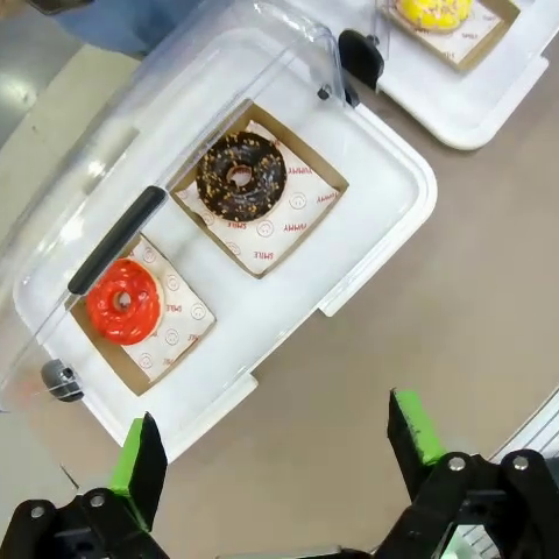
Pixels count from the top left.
Starting a slow upward pan at the bottom of the picture, which would a viewer see before the other: the red donut @ column 125, row 302 or the chocolate donut @ column 243, row 154?
the red donut
Left or right: which direction should I push the red donut @ column 125, row 302 to close its gap with the photo's centre line?
right
Where would the red donut @ column 125, row 302 land, bottom or top, once the image is given a quarter-turn counterclockwise?
bottom
Which side of the photo, top or bottom, should a crop start from so that the chocolate donut @ column 243, row 154 disappears before the red donut @ column 125, row 302?
top
